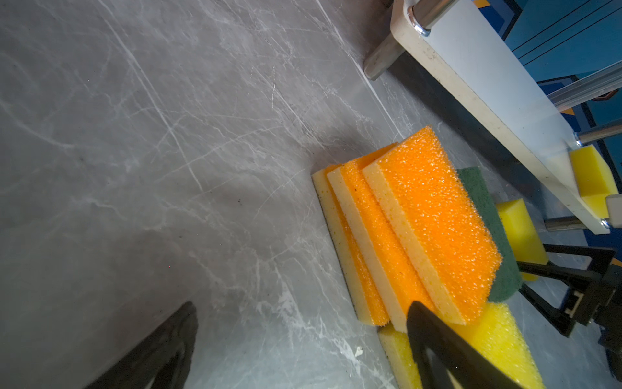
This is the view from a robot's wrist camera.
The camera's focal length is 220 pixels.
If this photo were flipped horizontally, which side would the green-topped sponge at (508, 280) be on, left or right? left
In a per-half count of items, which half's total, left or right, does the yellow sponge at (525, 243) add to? right
